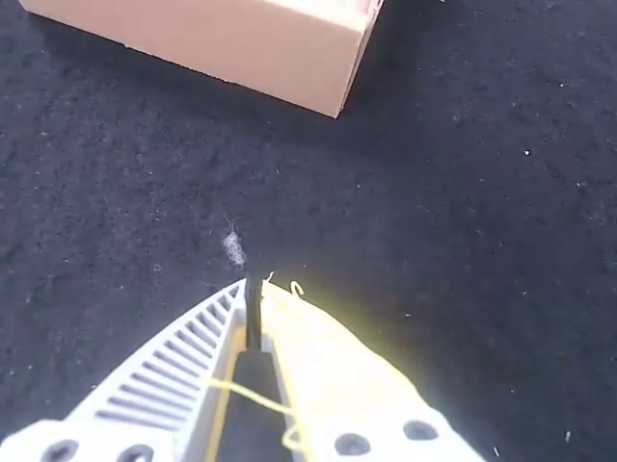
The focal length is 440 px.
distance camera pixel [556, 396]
16.4 centimeters from the camera.
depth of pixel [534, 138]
20.2 centimeters or so.
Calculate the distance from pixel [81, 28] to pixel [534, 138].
21.6 centimeters
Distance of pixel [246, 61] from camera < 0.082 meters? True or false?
False.
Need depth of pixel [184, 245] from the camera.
The depth is 17.3 centimeters.
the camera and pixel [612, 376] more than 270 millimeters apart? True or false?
False.
